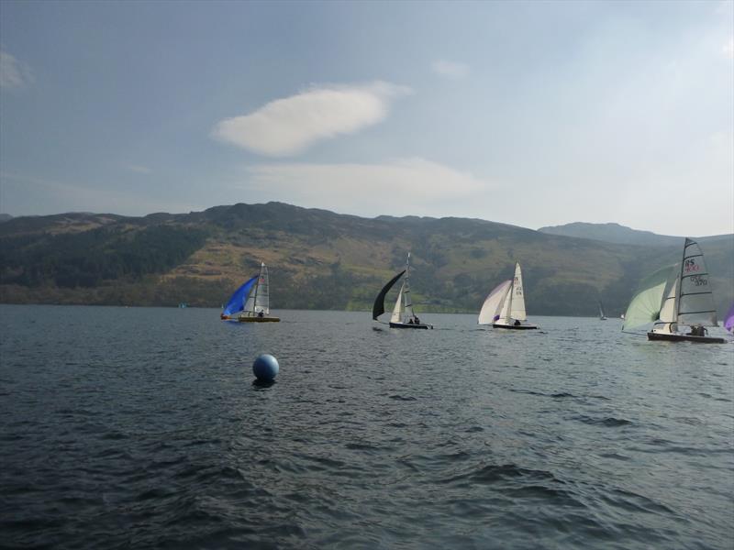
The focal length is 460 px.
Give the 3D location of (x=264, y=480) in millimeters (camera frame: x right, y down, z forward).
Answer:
(-3409, 6863, 15445)

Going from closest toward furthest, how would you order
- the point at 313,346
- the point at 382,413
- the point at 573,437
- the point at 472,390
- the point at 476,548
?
the point at 476,548, the point at 573,437, the point at 382,413, the point at 472,390, the point at 313,346

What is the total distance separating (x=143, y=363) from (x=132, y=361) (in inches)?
81.5

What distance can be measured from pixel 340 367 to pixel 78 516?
33.1 m

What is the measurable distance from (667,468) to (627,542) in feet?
23.9

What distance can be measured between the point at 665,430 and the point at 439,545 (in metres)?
17.9

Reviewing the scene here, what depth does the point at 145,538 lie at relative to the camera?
11359 millimetres

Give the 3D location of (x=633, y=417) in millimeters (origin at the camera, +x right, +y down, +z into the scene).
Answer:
(15013, 8036, 26109)

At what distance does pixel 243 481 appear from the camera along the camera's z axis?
15.3 meters

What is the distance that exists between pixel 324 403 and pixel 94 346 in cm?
4530

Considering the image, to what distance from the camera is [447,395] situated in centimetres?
3116

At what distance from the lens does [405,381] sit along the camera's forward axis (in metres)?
36.7

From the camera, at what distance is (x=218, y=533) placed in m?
11.8

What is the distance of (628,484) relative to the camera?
15.8 metres

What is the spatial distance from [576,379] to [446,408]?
19.7 m

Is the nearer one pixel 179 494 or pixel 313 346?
pixel 179 494

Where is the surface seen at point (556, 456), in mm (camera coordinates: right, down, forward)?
(7613, 7318, 18625)

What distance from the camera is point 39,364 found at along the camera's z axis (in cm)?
4206

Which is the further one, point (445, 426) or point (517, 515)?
point (445, 426)

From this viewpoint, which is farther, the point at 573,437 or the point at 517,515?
the point at 573,437

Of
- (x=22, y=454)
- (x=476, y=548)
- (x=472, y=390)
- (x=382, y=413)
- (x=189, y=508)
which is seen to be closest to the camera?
(x=476, y=548)

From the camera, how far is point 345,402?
91.8ft

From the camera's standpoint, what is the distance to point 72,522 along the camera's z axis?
12094 millimetres
